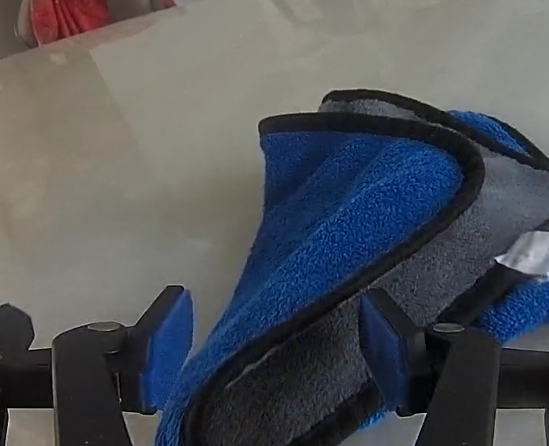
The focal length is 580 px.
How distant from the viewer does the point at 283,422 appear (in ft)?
0.50

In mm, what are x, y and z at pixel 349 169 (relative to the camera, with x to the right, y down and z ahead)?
(31, -22, 240)

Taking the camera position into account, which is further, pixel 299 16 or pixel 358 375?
pixel 299 16

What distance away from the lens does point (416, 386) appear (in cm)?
9.6

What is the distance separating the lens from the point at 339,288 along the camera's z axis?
16.8cm

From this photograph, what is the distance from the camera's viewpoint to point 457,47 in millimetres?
379

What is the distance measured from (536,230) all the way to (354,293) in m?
0.07

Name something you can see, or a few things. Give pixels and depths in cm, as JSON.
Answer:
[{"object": "towel", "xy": [350, 213], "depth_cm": 20.1}]

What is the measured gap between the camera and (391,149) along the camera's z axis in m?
0.23

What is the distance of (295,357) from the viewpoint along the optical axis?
159mm

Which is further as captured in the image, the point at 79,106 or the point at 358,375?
the point at 79,106

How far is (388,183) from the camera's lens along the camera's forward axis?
21.0 centimetres

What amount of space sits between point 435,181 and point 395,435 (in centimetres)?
9.0

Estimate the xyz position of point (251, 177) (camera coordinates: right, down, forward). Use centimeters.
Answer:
(-1.4, -2.7, 34.4)

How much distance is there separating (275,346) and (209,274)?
134 mm

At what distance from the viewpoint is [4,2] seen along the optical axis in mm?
2739

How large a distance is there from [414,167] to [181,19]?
57.5 cm

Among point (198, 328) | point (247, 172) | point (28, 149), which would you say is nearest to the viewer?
point (198, 328)
